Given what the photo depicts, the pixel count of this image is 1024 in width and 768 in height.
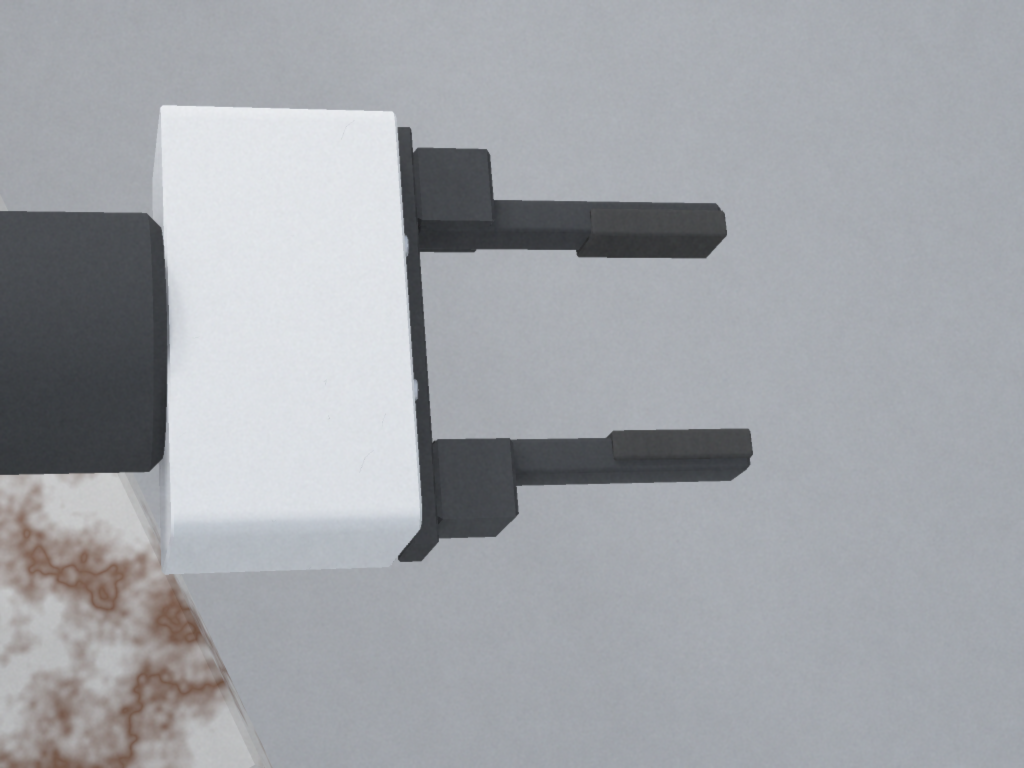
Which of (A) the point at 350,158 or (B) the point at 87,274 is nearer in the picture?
(B) the point at 87,274

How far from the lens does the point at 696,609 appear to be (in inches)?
52.54

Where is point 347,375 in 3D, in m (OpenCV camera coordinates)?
(-0.036, -0.002, 0.397)

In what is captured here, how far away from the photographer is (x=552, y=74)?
1457 mm

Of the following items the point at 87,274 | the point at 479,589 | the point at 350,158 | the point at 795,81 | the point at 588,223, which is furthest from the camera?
the point at 795,81

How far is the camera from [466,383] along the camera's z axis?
1.385 meters

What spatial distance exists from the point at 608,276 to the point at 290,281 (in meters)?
1.017

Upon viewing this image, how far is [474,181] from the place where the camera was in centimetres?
43.2

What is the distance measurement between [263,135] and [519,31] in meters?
1.084

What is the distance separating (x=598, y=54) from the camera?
146.1 centimetres

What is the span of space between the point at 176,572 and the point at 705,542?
95.9 centimetres

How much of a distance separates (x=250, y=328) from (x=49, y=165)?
1.099m

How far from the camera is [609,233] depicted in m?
0.439

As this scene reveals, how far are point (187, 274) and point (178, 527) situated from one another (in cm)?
5.6

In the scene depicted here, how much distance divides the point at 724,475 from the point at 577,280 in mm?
977

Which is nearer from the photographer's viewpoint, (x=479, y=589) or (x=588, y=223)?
(x=588, y=223)

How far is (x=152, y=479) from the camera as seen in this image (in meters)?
1.366

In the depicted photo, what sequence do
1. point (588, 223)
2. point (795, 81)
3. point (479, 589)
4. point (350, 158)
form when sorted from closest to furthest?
1. point (350, 158)
2. point (588, 223)
3. point (479, 589)
4. point (795, 81)

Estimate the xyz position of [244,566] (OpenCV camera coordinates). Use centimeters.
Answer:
(-6.1, 4.2, 41.7)

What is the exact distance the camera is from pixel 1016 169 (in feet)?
4.691

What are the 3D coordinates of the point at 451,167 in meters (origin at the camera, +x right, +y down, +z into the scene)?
(-0.014, -0.051, 0.432)

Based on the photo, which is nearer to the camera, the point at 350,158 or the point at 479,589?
the point at 350,158

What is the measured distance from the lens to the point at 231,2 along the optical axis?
4.846 feet
